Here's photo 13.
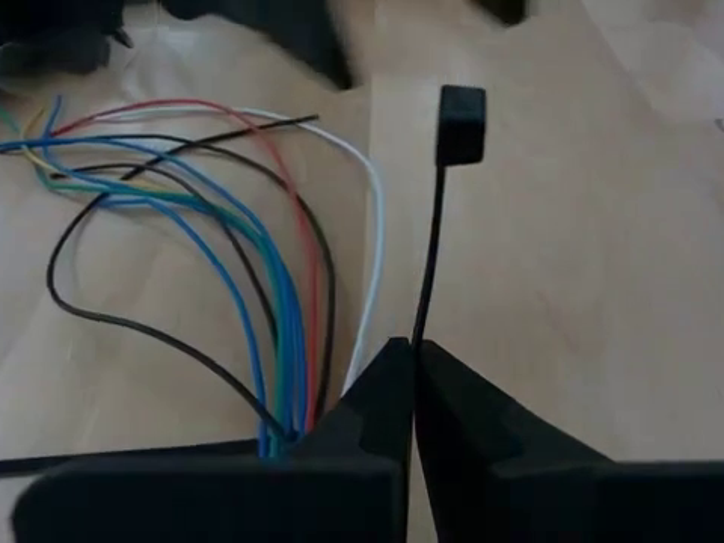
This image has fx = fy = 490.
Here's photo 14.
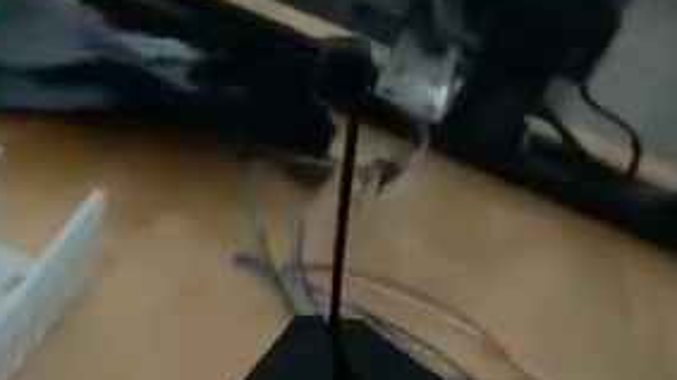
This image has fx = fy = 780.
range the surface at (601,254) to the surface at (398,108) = 0.16 metres
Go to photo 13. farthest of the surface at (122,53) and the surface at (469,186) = the surface at (122,53)
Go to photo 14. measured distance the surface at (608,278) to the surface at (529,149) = 0.12 metres
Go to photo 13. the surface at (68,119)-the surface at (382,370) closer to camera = the surface at (382,370)
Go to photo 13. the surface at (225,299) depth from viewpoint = 0.18 metres
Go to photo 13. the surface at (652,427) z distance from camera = 0.13 metres
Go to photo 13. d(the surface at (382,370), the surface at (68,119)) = 0.29 metres
